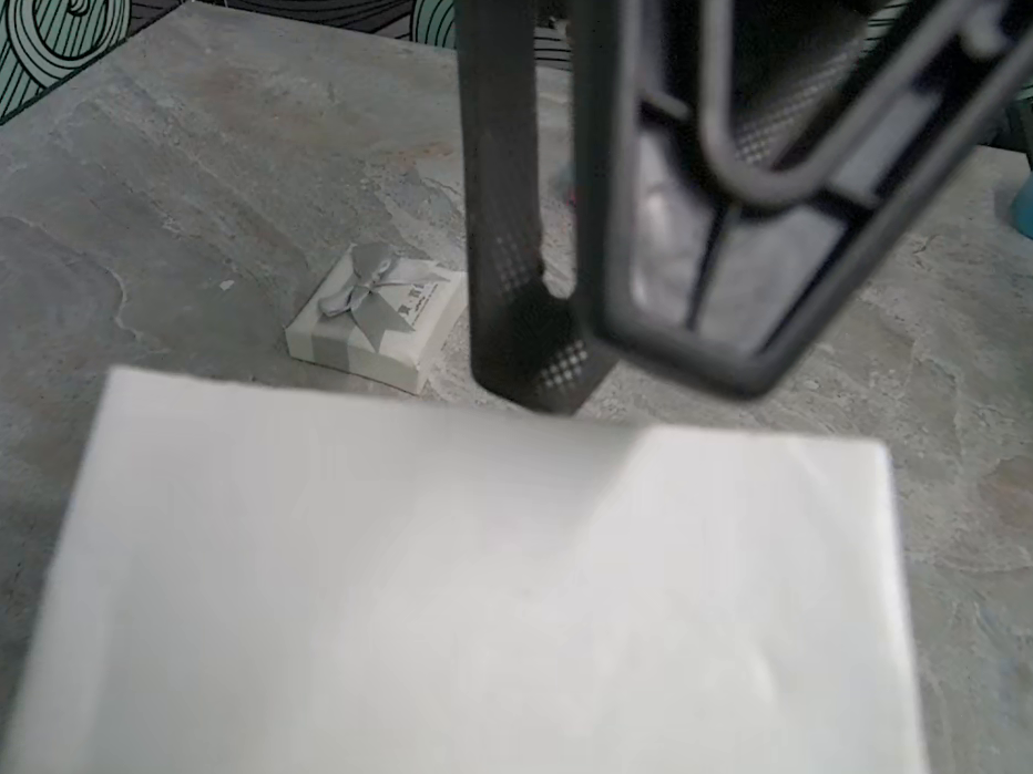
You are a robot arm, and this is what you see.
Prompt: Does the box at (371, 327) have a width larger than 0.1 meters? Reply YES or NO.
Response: NO

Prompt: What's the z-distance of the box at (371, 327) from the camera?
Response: 0.384 meters

